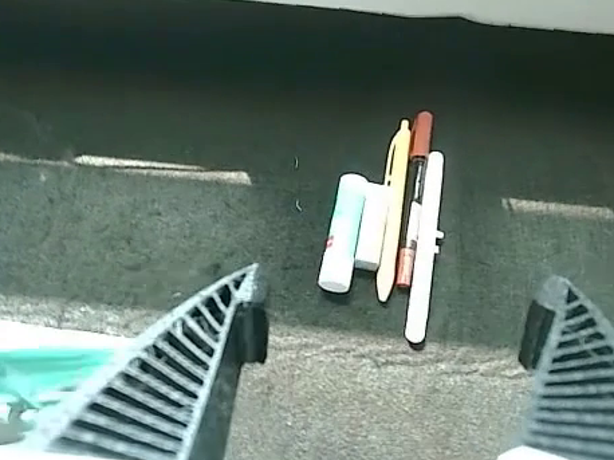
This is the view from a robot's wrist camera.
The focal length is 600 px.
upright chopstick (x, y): Not found.
the spot at x=322, y=390 camera range: 37.9 cm.
pixel of the glue stick: x=341, y=232
